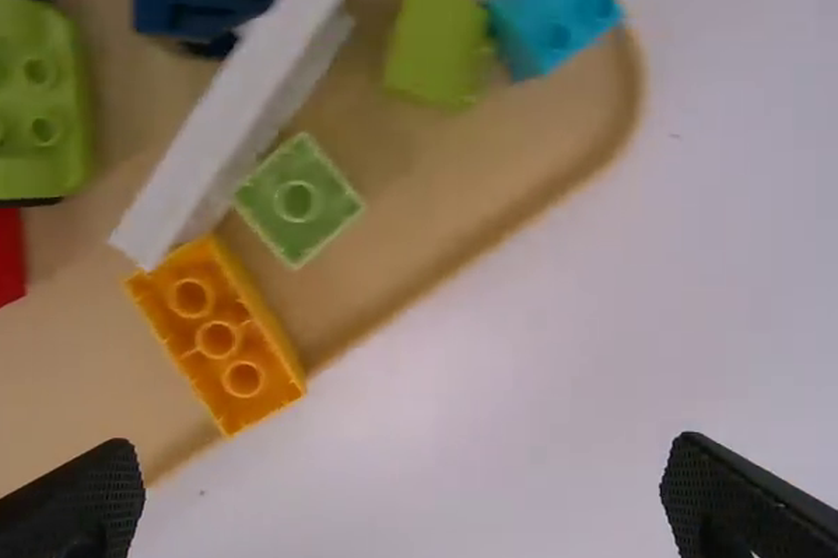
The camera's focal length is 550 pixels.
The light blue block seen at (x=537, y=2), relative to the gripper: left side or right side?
Right.
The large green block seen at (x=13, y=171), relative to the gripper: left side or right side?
Left.
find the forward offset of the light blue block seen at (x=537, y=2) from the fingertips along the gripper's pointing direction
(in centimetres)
11.6 cm.
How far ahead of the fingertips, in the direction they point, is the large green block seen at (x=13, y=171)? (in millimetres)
85 mm.
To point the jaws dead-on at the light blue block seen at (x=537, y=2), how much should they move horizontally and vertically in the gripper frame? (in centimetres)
Right by 4.1 cm / up by 7.3 cm.
